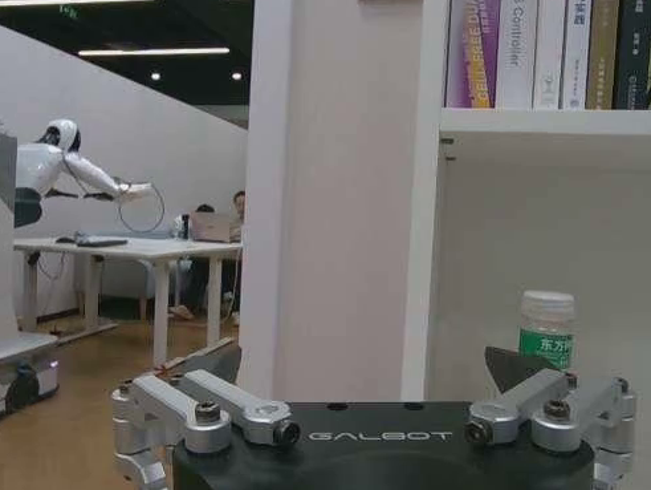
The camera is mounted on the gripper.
The distance from the camera to the bottle at (546,329) is 40.9 cm.
When point (448,43) and point (57,17) are compared by camera distance, the farther is point (57,17).
From the bottle at (546,329) to point (57,17) it is 792.5 cm.
Comparing point (606,100) and point (643,214), the more distant object is point (643,214).
Seen from the camera, point (171,178) lies at a depth of 547.0 cm.
Looking at point (424,302) and point (223,280), what sits nearer the lens is point (424,302).
